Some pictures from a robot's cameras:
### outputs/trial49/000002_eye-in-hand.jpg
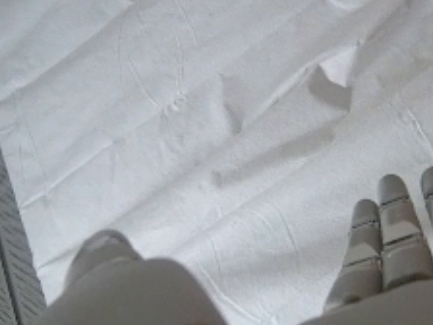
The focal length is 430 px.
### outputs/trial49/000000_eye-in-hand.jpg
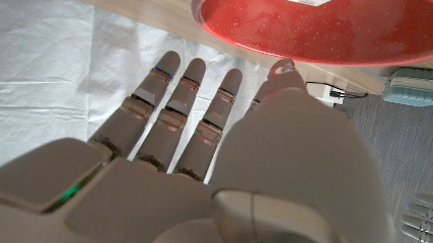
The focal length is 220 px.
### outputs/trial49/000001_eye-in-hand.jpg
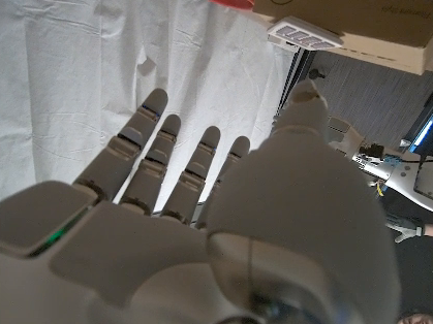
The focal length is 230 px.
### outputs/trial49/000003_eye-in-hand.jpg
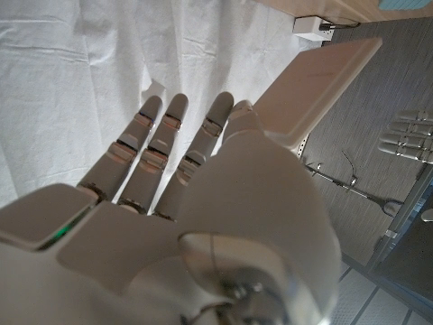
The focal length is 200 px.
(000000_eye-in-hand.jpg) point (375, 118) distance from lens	178 centimetres
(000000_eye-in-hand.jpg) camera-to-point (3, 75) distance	35 centimetres
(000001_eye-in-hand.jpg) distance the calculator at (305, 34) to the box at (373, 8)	5 centimetres
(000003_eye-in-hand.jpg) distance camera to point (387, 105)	169 centimetres
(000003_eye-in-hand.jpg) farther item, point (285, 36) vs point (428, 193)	point (428, 193)
